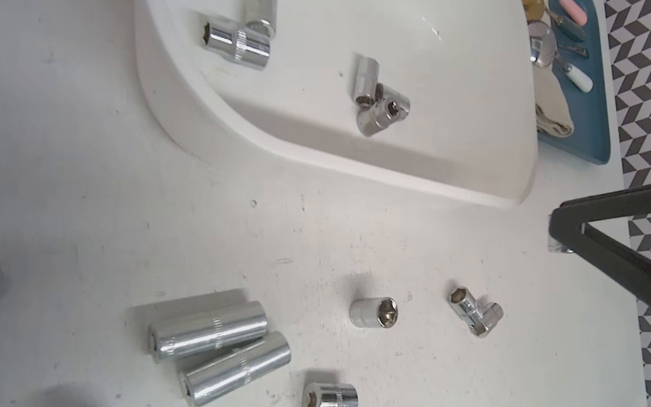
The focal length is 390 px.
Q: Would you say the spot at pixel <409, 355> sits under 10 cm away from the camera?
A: no
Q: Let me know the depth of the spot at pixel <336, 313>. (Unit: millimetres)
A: Approximately 232 mm.
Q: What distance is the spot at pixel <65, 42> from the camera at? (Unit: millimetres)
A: Depth: 170 mm.
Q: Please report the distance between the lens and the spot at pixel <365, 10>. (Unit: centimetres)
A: Approximately 29.6 cm.
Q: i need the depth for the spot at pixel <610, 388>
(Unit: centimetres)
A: It's about 46.9 cm away.
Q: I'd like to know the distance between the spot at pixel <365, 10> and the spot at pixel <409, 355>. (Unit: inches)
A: 9.1 in or so.
